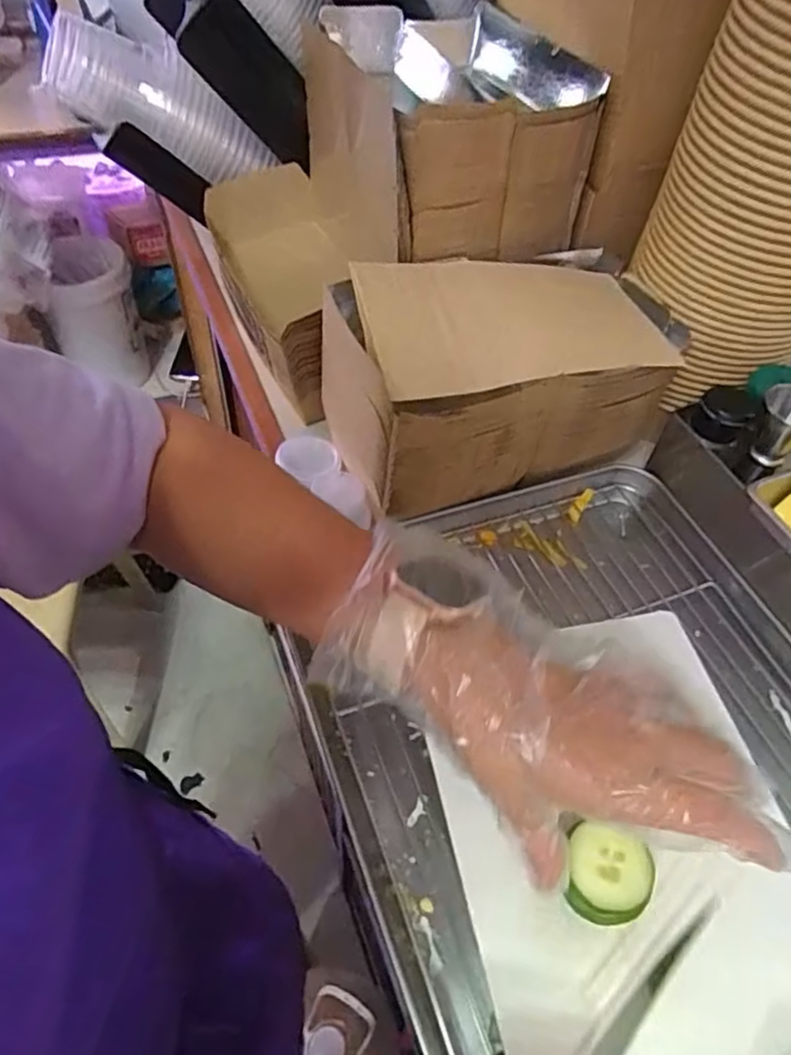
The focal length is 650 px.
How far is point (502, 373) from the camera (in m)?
0.416
